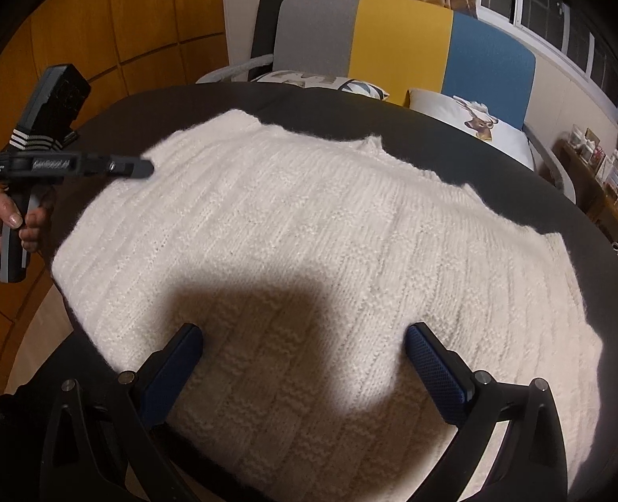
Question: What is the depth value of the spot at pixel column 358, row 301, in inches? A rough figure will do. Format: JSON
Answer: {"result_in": 5}

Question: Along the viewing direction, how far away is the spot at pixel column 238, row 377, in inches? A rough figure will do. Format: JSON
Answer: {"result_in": 4}

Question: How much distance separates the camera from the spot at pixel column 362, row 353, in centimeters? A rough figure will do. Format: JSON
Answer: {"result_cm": 11}

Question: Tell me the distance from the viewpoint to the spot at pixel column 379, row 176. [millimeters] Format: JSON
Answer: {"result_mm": 164}

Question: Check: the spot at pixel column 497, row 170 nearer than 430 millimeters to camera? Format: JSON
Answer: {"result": true}

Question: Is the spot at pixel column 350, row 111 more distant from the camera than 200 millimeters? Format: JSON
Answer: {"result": true}

